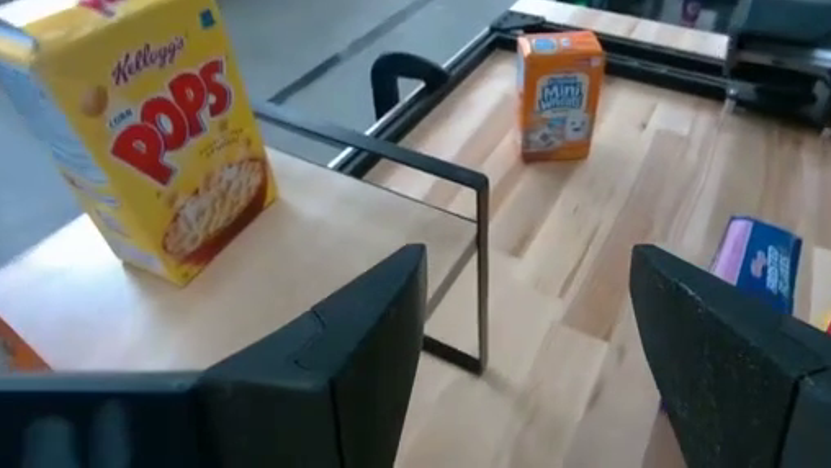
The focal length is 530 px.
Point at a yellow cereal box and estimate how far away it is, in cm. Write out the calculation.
Location: (103, 51)
Endpoints: (59, 166), (230, 44)
Span in pixels = √((230 − 59)² + (166 − 44)²) = 210 px
Real span ≈ 8.1 cm
Depth = focal length × real span / span in pixels = 530 × 8.1 / 210 = 20.4 cm
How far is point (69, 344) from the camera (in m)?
0.22
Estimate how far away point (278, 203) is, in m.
0.29
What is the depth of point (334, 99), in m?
2.27
